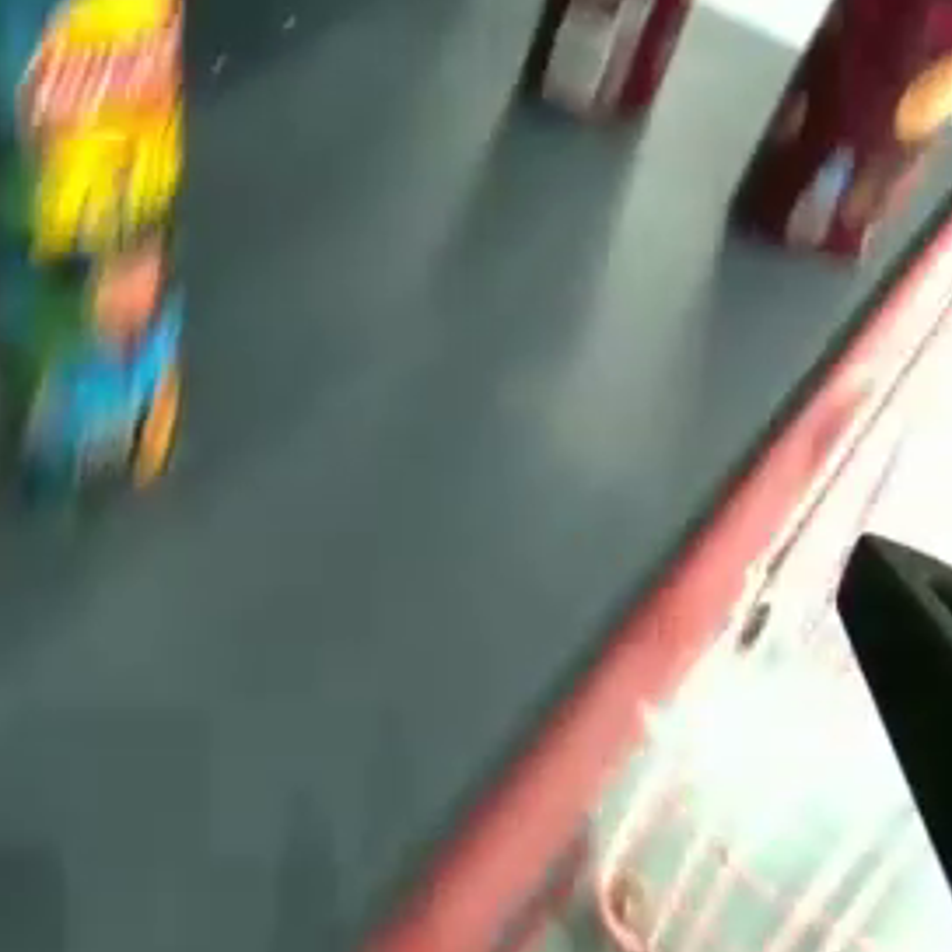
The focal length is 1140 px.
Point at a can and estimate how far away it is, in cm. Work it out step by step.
Position in the image: (869, 96)
Edge pixels: (805, 55), (939, 132)
Apparent size = √((939 - 805)² + (132 - 55)²) = 155 px
Physical size ≈ 6.0 cm
Depth = focal length · physical size / apparent size = 1140 · 6.0 / 155 = 44.1 cm
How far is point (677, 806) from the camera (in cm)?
133.0
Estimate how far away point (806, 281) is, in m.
0.49
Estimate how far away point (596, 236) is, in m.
0.49
